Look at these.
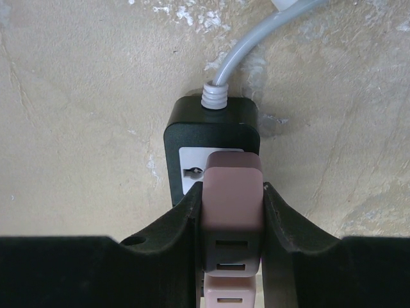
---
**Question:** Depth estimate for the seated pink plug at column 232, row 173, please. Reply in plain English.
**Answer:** The scene depth at the seated pink plug at column 232, row 173 is 12.1 cm.

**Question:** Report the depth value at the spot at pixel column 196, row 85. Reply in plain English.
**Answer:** From where the picture was taken, the spot at pixel column 196, row 85 is about 16.2 cm away.

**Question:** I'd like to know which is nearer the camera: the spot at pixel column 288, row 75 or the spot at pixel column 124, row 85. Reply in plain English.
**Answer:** When the spot at pixel column 288, row 75 and the spot at pixel column 124, row 85 are compared by distance to the camera, the closer is the spot at pixel column 288, row 75.

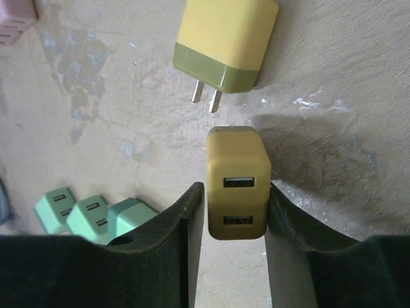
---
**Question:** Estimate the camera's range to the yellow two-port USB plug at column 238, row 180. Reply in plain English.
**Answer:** The z-distance from the camera to the yellow two-port USB plug at column 238, row 180 is 11.7 cm.

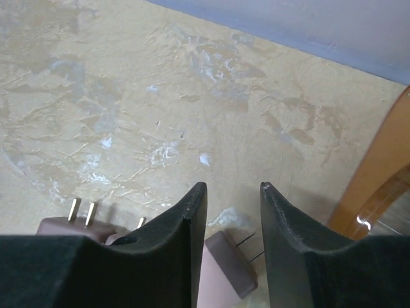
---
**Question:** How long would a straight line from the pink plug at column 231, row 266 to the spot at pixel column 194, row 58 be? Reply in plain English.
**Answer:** The real-world distance between the pink plug at column 231, row 266 and the spot at pixel column 194, row 58 is approximately 15.7 cm.

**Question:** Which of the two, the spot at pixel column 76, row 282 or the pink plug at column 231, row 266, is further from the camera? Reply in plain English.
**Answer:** Between the spot at pixel column 76, row 282 and the pink plug at column 231, row 266, the one lying at greater depth is the pink plug at column 231, row 266.

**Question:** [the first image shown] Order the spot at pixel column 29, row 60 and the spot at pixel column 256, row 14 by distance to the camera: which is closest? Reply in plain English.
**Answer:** For the spot at pixel column 29, row 60 versus the spot at pixel column 256, row 14, closer to the camera is the spot at pixel column 256, row 14.

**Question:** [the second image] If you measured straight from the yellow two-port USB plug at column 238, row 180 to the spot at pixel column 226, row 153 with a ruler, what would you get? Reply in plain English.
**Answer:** In the real scene, the yellow two-port USB plug at column 238, row 180 and the spot at pixel column 226, row 153 are separated by 1.3 cm, point to point.

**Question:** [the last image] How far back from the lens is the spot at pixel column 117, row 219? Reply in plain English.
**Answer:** The range from the camera to the spot at pixel column 117, row 219 is 20.8 cm.

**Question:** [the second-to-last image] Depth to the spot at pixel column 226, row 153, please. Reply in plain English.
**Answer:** The spot at pixel column 226, row 153 appears at a camera distance of 11.8 cm.

